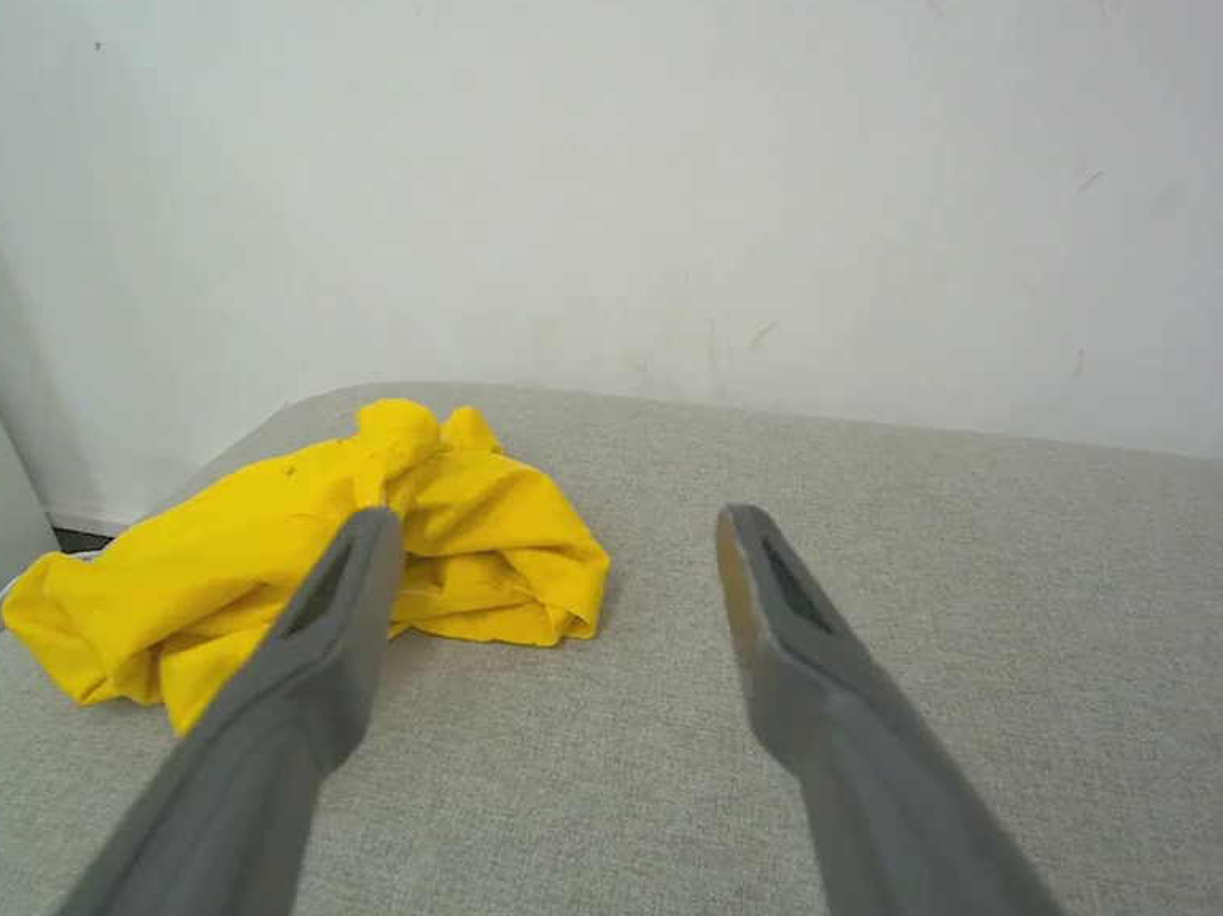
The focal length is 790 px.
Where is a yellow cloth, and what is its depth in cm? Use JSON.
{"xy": [140, 621], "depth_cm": 25.7}
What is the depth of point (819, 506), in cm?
37.8
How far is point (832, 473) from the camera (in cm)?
40.8
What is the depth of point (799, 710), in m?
0.08
